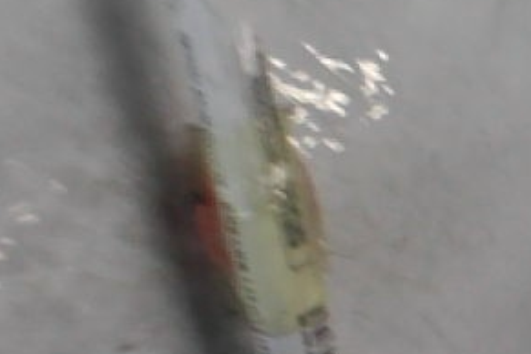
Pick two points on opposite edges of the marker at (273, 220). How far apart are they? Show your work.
True size: about 1.9 cm
Edges: (223, 234), (316, 209)
Size in the image = sqrt((316 - 223)^2 + (234 - 209)^2) = 96 px
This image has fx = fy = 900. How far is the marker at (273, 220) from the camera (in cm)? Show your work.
Depth = focal length * true size / size in the image = 900 * 1.9 / 96 = 17.8 cm
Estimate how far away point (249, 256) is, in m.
0.165
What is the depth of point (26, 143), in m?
0.157
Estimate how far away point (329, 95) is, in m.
0.208
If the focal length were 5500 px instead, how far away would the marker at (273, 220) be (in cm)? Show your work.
Depth = focal length * true size / size in the image = 5500 * 1.9 / 96 = 108.9 cm
